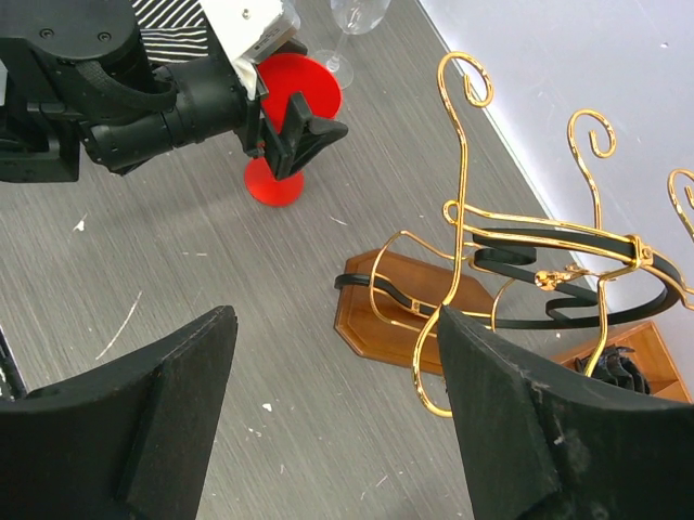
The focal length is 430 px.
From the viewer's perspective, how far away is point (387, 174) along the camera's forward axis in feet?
1.951

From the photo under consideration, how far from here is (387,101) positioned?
634 mm

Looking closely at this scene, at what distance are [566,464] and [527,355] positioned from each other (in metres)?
0.035

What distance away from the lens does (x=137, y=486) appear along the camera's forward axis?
0.079 meters

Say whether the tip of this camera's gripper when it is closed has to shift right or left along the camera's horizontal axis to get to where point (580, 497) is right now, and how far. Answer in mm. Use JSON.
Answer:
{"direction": "right", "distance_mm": 40}

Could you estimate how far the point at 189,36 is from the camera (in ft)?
1.740

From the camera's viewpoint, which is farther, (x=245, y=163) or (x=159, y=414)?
(x=245, y=163)

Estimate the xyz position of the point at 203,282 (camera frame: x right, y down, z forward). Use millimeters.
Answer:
(-154, 19, 476)

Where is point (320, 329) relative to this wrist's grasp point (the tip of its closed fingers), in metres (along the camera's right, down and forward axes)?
(-0.022, 0.059, 0.352)

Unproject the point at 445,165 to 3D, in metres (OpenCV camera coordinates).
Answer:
(0.154, -0.148, 0.632)

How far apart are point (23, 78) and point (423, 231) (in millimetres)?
459

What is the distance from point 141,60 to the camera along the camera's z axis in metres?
0.246

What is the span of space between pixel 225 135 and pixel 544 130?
46.9 cm

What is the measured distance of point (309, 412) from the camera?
1.544ft

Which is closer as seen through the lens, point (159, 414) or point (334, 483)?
point (159, 414)

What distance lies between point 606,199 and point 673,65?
18.1 cm

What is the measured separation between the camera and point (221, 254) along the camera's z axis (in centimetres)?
49.1

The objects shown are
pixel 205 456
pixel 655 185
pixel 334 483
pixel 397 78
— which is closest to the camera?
pixel 205 456

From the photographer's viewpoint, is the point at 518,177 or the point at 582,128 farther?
the point at 518,177

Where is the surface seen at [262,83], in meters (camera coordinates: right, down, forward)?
(-0.056, -0.130, 0.304)

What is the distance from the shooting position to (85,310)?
43.1cm

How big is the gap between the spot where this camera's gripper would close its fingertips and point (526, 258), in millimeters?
217

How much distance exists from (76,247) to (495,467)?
0.475 meters

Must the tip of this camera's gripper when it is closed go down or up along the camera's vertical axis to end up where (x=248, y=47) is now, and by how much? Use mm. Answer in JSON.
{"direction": "up", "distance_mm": 152}

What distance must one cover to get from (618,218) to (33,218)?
0.734 meters

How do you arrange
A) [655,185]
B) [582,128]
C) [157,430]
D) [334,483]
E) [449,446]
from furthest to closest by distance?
[582,128] > [655,185] > [449,446] > [334,483] > [157,430]

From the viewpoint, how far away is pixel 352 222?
556 millimetres
